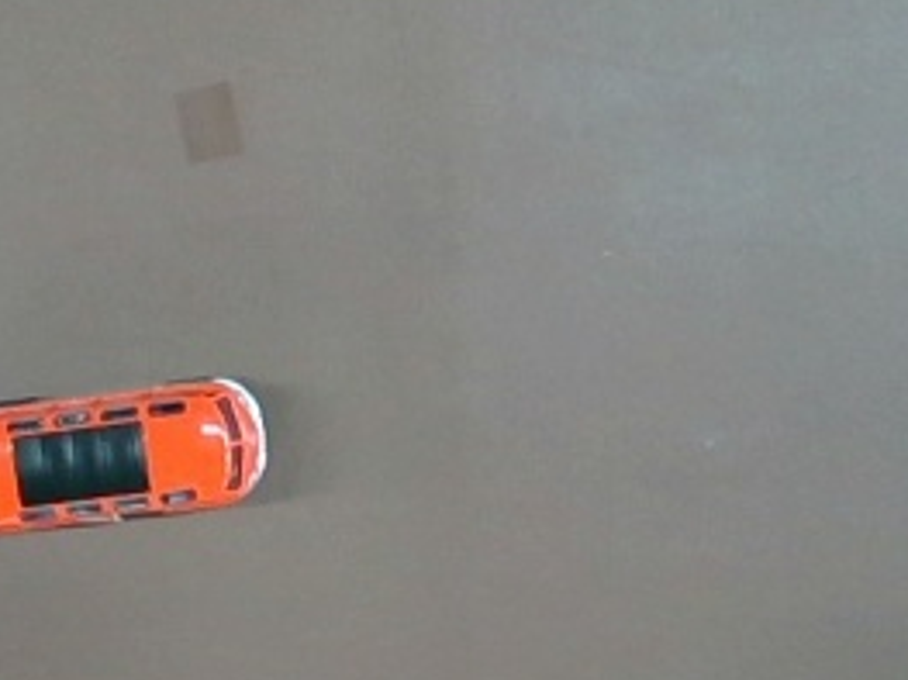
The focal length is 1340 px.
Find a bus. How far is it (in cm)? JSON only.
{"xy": [112, 464], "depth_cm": 50.9}
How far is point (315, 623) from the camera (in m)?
0.566
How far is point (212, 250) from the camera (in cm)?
55.0
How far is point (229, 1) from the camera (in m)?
0.538
